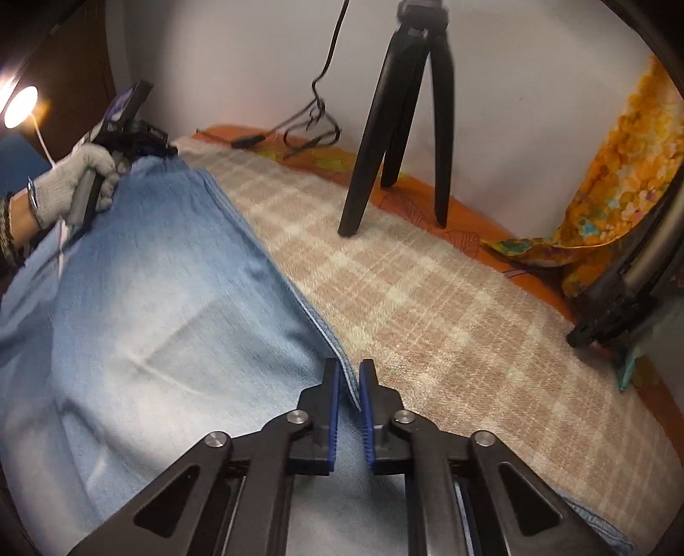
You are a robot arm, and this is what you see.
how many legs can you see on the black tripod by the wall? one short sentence Three tripod legs are visible.
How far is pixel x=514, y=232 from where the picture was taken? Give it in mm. 217
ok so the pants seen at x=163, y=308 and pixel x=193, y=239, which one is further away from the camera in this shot pixel x=193, y=239
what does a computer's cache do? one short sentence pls It keeps frequently used data close at hand so it can be accessed faster.
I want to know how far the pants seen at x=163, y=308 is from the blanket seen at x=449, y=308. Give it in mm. 201
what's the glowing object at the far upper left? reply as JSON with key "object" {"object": "lamp"}
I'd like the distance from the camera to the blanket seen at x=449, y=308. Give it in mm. 175
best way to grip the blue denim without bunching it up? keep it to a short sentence Pinch it firmly at the edge seam and keep it lightly taut while moving slowly.
